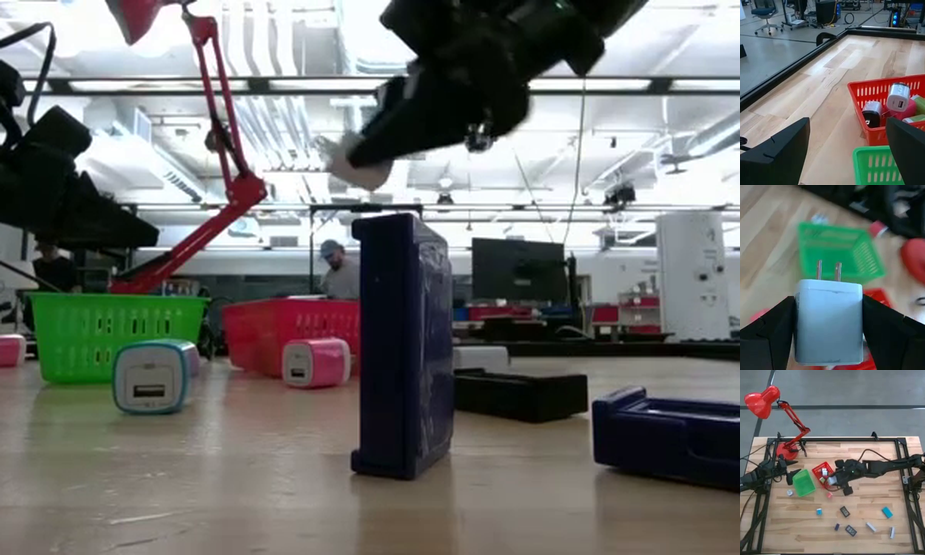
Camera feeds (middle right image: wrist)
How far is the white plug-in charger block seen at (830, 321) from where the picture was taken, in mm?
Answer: 93 mm
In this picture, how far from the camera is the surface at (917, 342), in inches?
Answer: 2.3 in
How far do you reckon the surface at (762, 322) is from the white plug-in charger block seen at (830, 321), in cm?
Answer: 3.8 cm
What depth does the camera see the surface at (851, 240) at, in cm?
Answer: 36.1 cm
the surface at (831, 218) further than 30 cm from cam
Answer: Yes
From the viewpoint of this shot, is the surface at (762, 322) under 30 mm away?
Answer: No
